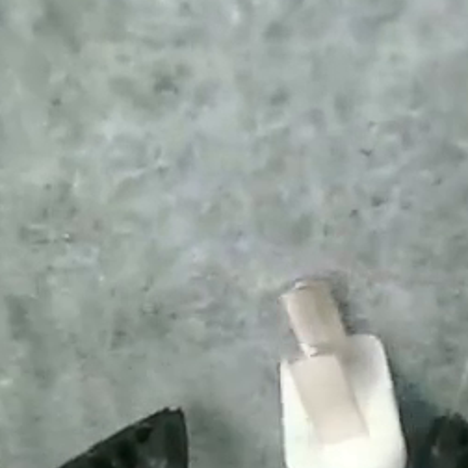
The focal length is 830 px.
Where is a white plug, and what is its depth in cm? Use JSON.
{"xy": [342, 429], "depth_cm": 11.8}
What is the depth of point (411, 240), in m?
0.116
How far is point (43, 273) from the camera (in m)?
0.117
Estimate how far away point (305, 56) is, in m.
0.104
